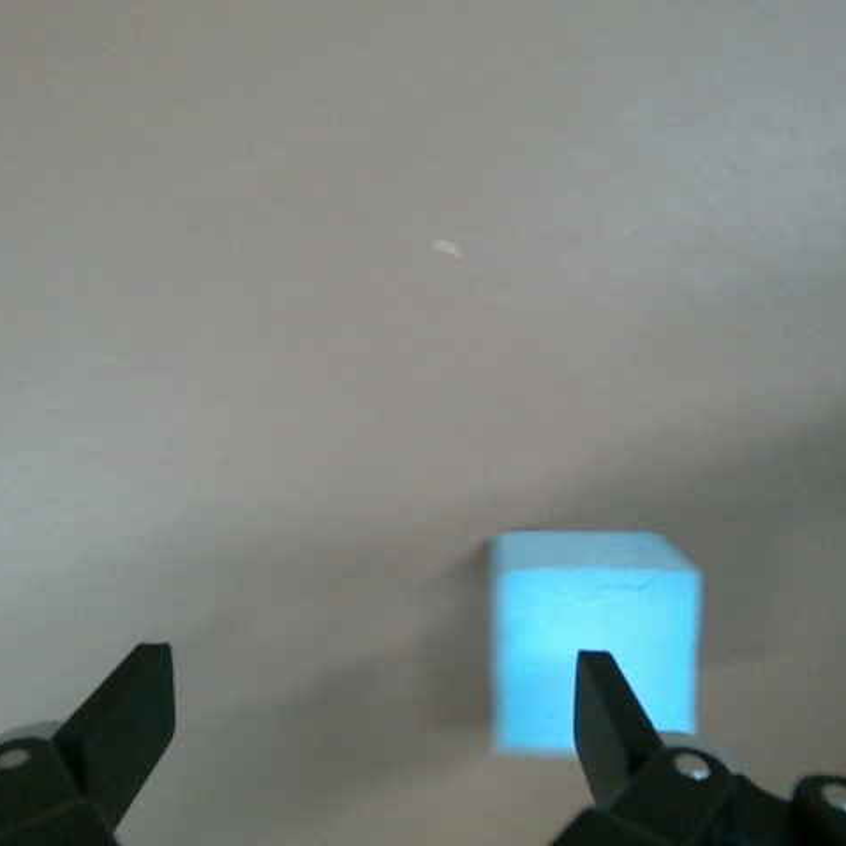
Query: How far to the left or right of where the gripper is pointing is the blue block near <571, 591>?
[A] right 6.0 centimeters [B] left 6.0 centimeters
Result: [A]
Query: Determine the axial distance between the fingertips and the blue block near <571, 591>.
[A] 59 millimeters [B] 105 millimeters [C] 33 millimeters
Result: [A]
